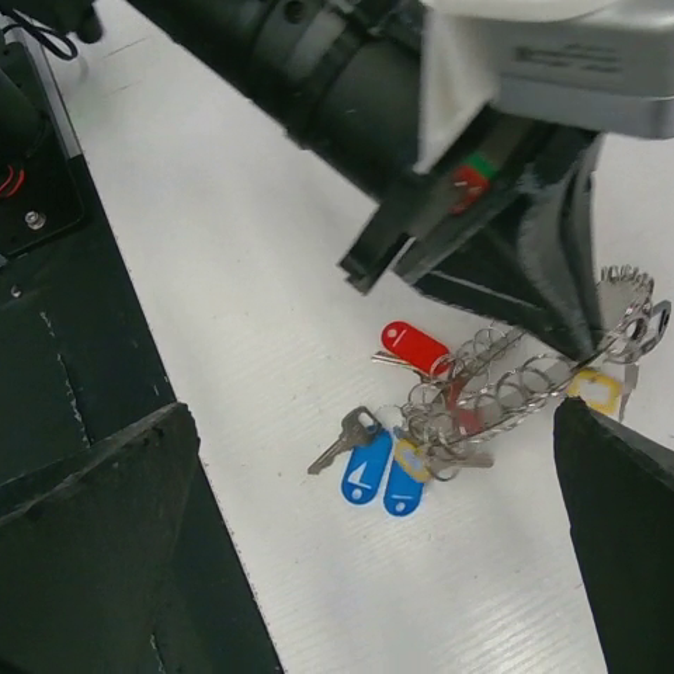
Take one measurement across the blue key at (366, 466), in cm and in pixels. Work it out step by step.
Actual size ≈ 4.2 cm
Opposite edges: (353, 503), (377, 436)
Size in pixels = sqrt((377 - 353)^2 + (503 - 436)^2) = 71 px
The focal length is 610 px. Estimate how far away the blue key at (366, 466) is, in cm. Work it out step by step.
Depth = focal length * actual size / size in pixels = 610 * 4.2 / 71 = 36.1 cm
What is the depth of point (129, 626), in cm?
10.8
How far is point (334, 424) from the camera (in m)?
0.371
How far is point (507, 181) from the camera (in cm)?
14.6
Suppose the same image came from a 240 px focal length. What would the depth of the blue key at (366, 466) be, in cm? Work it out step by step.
Depth = focal length * actual size / size in pixels = 240 * 4.2 / 71 = 14.2 cm
